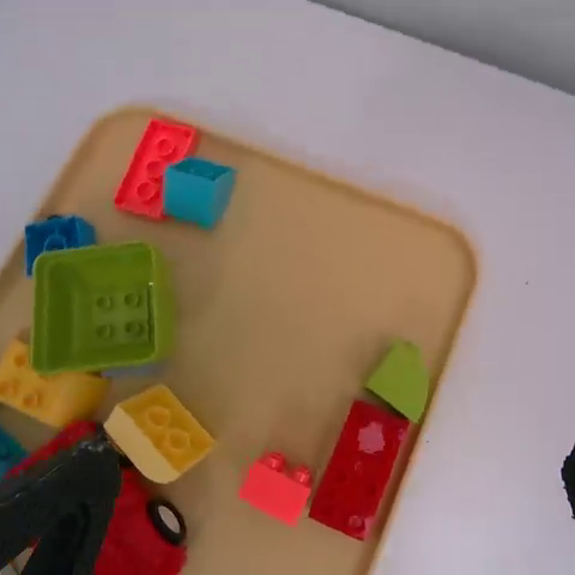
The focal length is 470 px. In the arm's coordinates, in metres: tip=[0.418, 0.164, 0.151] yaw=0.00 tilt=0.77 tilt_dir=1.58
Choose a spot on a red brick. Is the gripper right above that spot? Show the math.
Red brick: pixel (359, 471)
Spot straight below the gripper: (341, 450)
Error right in the image ≈ 0.010 m
Error up in the image ≈ -0.010 m
Image right, in the arm's axes = (cos(yaw), sin(yaw)) = (cos(0.00), sin(0.00)) = (1.000, 0.000)
Image up, in the arm's axes = (-sin(yaw), cos(yaw)) = (0.000, 1.000)
Move = error right × image right + error up × image up = 0.010 × (1.000, 0.000) + (-0.010) × (0.000, 1.000) = (0.010, -0.010) m
Goal = tip + move = (0.418, 0.164) + (0.010, -0.010) = (0.428, 0.154) m
Length of the move = √(0.010² + (-0.010)²) = 0.014 m
Lined up (within 0.02 m)? 0.014 < 0.02, so yes
